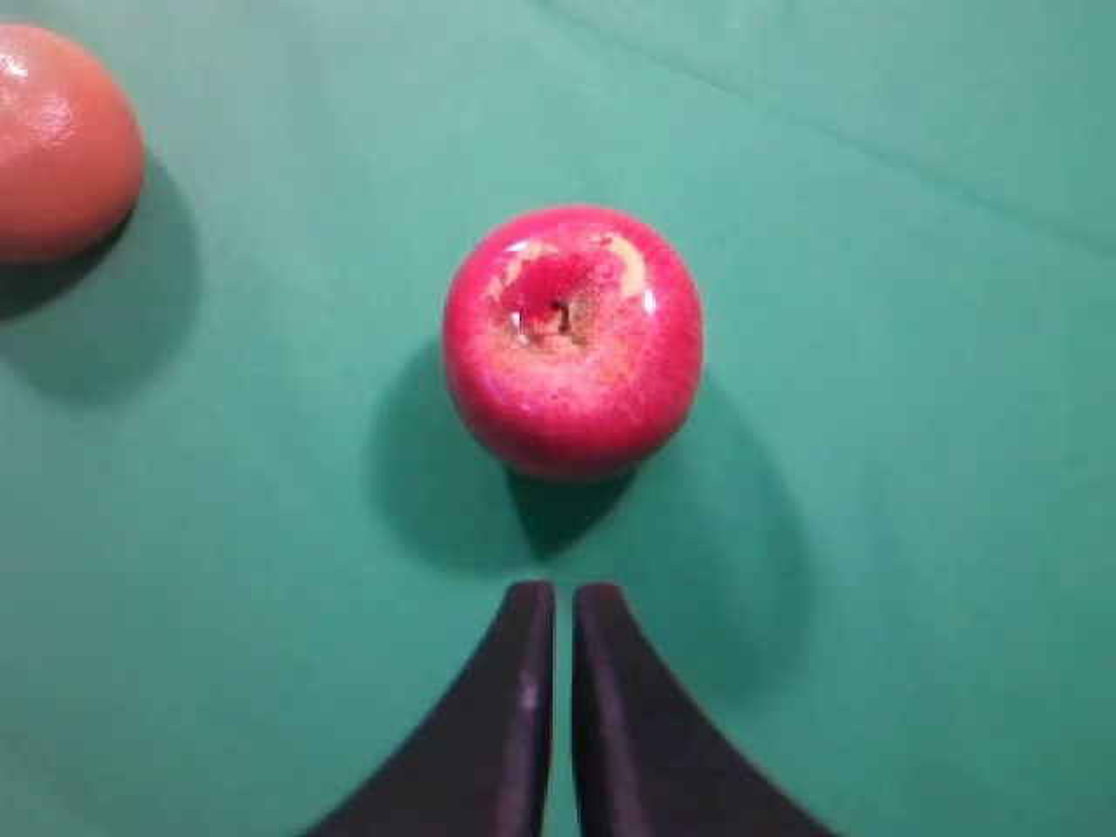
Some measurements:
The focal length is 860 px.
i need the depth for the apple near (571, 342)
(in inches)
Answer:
Approx. 9.0 in
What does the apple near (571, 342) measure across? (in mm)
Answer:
Approx. 69 mm
